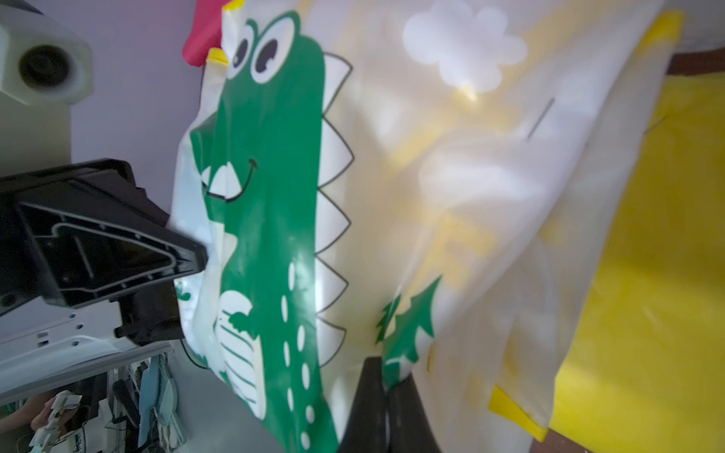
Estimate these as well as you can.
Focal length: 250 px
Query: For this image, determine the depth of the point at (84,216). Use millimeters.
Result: The point at (84,216) sits about 131 mm away.
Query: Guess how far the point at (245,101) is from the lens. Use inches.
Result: Roughly 4.2 in from the viewpoint.
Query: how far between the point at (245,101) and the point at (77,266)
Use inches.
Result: About 5.6 in apart.
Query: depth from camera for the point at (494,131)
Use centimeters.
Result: 7.3 cm.
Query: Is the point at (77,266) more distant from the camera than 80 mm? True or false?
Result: True.
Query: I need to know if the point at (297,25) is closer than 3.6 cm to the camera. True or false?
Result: False.
